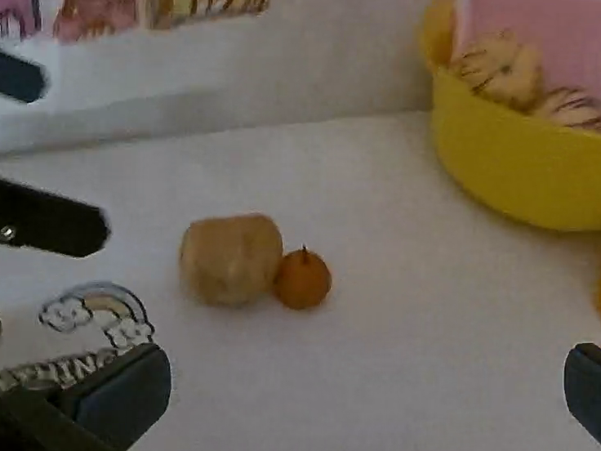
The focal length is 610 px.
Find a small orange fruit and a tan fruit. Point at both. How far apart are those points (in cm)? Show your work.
Small orange fruit: at (303, 282), depth ≈ 29.7 cm
Tan fruit: at (230, 260), depth ≈ 27.1 cm
Offset across the image ≈ 3.3 cm
Depth offset = 29.7 - 27.1 = 2.6 cm
Distance = sqrt(offset across the image^2 + depth offset^2) = sqrt(3.3^2 + 2.6^2) = 4.2 cm
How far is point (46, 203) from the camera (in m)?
0.162
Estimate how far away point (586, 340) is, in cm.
32.9
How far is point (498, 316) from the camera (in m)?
0.332
